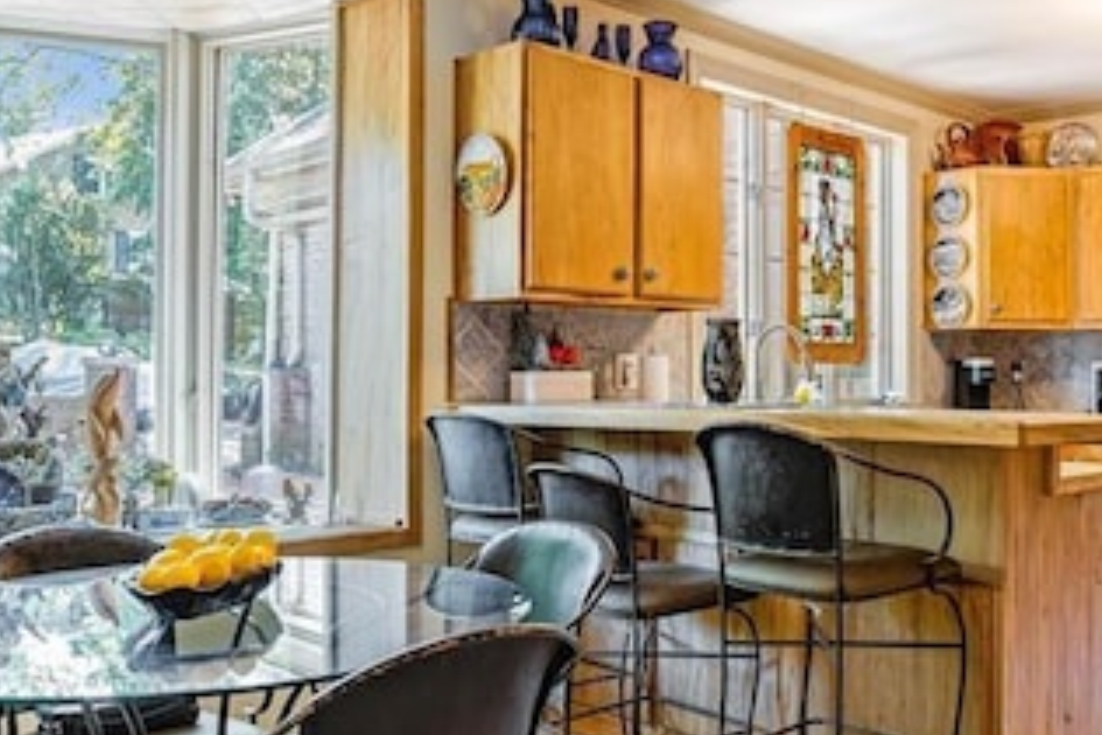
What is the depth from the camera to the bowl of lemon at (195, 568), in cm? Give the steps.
Edges: (129, 583), (279, 566)
True span across the view ≈ 24.0 cm
Span in pixels = sqrt((279 - 129)^2 + (583 - 566)^2) = 151 px
Focal length ≈ 1250 px
Depth = focal length * true span / span in pixels = 1250 * 24.0 / 151 = 198.7 cm
